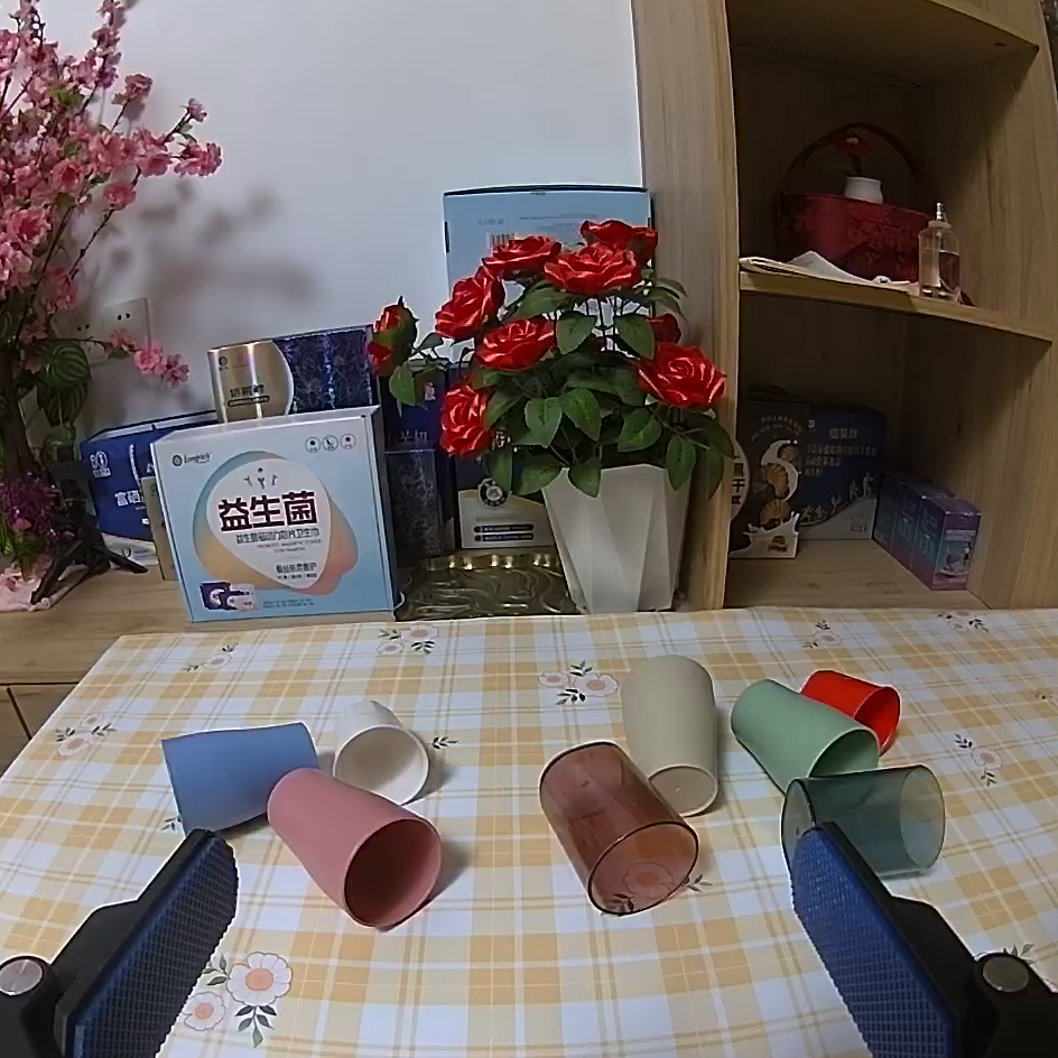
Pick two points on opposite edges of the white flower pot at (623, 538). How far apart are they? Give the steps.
Actual size ~ 13.6 cm
Edge pixels: (557, 542), (682, 536)
Size in pixels = sqrt((682 - 557)**2 + (542 - 536)**2) = 125 px
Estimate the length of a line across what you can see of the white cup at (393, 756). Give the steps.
Actual size ~ 7.1 cm
Edge pixels: (337, 733), (428, 770)
Size in pixels = sqrt((428 - 337)**2 + (770 - 733)**2) = 98 px
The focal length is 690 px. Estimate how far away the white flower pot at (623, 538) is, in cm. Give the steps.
Depth = focal length * actual size / size in pixels = 690 * 13.6 / 125 = 75.1 cm
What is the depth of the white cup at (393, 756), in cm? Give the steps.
Depth = focal length * actual size / size in pixels = 690 * 7.1 / 98 = 50.0 cm
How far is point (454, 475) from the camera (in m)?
0.94
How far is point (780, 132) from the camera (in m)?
0.73
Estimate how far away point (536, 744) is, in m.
0.54
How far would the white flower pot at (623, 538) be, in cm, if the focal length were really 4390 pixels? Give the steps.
Depth = focal length * actual size / size in pixels = 4390 * 13.6 / 125 = 477.6 cm
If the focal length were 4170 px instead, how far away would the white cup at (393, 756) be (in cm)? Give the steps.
Depth = focal length * actual size / size in pixels = 4170 * 7.1 / 98 = 302.1 cm
